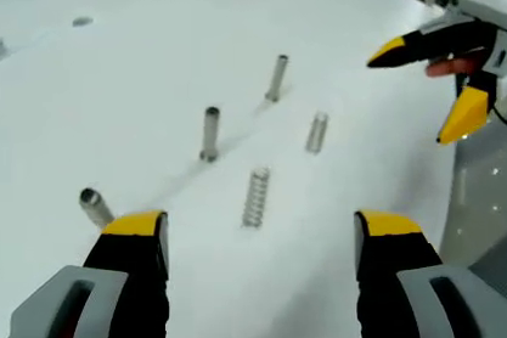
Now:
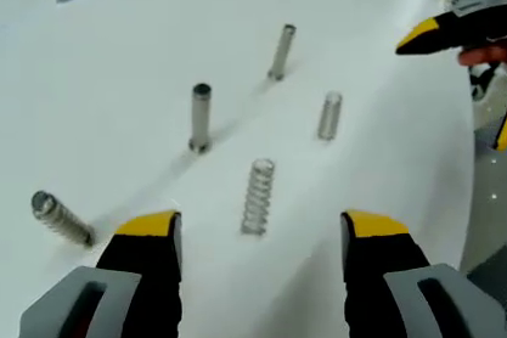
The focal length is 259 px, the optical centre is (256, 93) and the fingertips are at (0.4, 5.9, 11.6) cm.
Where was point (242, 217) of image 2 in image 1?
[243, 215]
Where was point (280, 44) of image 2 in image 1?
[275, 72]
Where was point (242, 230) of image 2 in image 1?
[243, 226]
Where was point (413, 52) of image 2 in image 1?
[382, 66]
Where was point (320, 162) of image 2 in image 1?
[309, 170]
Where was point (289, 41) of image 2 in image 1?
[283, 69]
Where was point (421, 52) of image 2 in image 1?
[389, 66]
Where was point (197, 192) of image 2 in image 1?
[206, 194]
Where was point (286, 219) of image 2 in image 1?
[281, 216]
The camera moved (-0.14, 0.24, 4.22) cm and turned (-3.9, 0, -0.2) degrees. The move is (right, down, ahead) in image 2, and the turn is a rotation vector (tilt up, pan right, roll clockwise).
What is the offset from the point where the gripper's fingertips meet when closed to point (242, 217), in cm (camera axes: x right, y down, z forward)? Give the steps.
Same point in image 1: (243, 215)
Lens distortion: large, but it mostly cancels out here
Without the rotation = (243, 215) rotated by (3.9, 0, 0.2) degrees = (243, 194)
Parallax in y = 194 - 217 = -23 px
Pixels from centre = 194 - 93 = 101 px
Depth = (focal length * move down - pixels from centre * move ahead) / parallax = (259 * 0.24 - 101 * 4.22) / (-23) = (62.16 - 426.22) / (-23) = -364.06 / (-23) = 15.8 cm
Right of the camera: about -1.0 cm
Down from the camera: about 8.3 cm
Offset = (right, down, depth) - fingertips = (-1.0, 8.3, 15.8) - (0.4, 5.9, 11.6) = (-1.4, 2.4, 4.2) cm
If I closed now, would that point be between the fingertips? no
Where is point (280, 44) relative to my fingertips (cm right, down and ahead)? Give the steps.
Same point in image 1: (275, 72)
Lens distortion: small
Without the rotation = (275, 72) rotated by (3.9, 0, 0.2) degrees = (275, 54)
Parallax in y = 54 - 44 = 10 px
Pixels from centre = 54 - 93 = -39 px
Depth = (focal length * move down - pixels from centre * move ahead) / parallax = (259 * 0.24 - (-39) * 4.22) / 10 = (62.16 - (-164.58)) / 10 = 226.74 / 10 = 22.7 cm
Right of the camera = (x - centre x) * depth / focal length = (280 - 256) * 22.7 / 259 = 2.1 cm
Down from the camera = (y - centre y) * depth / focal length = (44 - 93) * 22.7 / 259 = -4.3 cm
Offset = (right, down, depth) - fingertips = (2.1, -4.3, 22.7) - (0.4, 5.9, 11.6) = (1.7, -10.2, 11.1) cm
If I closed now, would that point be between the fingertips? no
